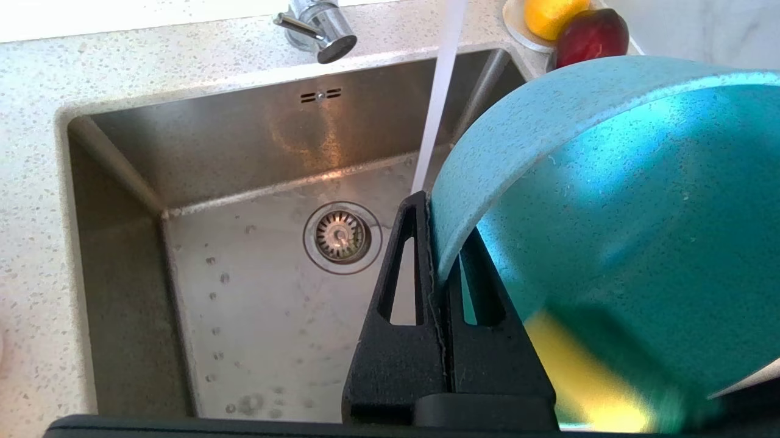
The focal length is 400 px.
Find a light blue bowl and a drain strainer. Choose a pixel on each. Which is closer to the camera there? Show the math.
Light blue bowl: at (610, 174), depth: about 14.4 cm
Drain strainer: at (342, 232), depth: about 58.5 cm
Comparison: 14.4 < 58.5
Answer: light blue bowl
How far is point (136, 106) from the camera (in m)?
0.376
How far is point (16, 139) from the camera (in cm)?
33.0
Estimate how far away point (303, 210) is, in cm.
58.5
